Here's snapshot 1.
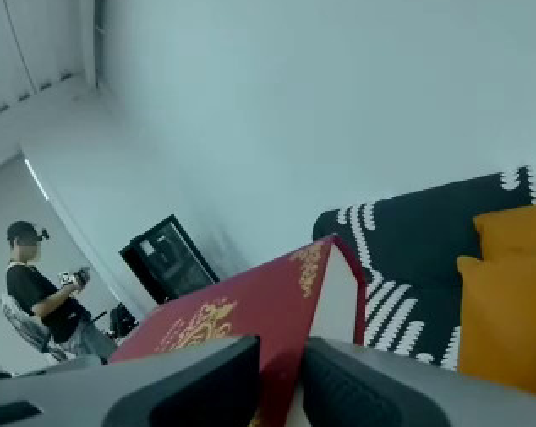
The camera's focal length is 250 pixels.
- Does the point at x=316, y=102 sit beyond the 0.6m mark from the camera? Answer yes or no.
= yes
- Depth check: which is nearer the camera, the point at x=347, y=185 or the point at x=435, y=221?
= point at x=435, y=221
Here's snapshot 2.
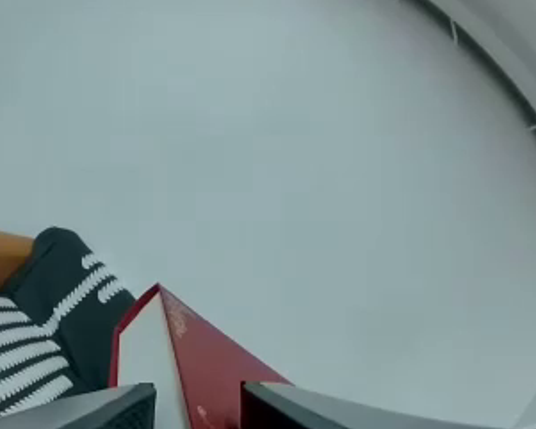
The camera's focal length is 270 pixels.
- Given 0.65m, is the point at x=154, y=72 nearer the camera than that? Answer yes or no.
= no
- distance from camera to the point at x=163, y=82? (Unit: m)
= 1.02
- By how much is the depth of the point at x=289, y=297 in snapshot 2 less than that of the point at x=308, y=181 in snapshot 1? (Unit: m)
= 0.17
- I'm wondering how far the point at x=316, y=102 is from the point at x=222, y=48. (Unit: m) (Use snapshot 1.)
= 0.53
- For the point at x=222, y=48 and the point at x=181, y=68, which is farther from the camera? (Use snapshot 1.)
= point at x=181, y=68
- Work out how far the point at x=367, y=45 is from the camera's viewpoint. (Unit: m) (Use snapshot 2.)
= 1.26
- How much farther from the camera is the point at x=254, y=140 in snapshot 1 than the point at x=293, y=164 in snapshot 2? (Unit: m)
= 0.18
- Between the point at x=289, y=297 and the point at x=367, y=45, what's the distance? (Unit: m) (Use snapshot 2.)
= 1.24
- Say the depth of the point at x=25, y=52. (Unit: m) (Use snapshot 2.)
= 0.95
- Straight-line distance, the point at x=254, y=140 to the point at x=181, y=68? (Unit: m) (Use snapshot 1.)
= 0.63
